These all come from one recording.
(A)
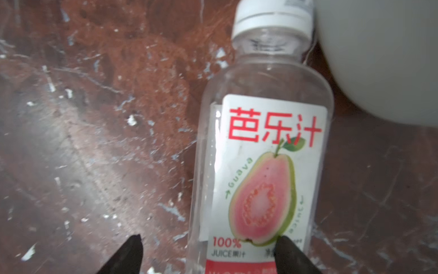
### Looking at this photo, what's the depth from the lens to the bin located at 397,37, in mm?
approx. 80 mm

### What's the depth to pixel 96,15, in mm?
approx. 114 mm

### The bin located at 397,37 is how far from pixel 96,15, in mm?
approx. 155 mm

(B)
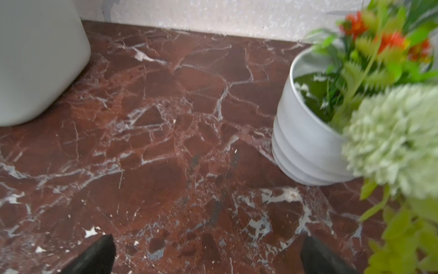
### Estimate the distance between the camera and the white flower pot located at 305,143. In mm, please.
approx. 185 mm

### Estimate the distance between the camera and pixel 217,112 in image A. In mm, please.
approx. 88 mm

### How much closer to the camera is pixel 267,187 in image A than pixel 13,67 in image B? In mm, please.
115 mm

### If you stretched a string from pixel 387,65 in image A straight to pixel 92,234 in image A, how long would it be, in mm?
approx. 192 mm

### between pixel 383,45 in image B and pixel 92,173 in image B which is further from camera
pixel 92,173 in image B

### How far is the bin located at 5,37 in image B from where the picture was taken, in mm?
approx. 191 mm

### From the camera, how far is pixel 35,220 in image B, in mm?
approx. 198 mm

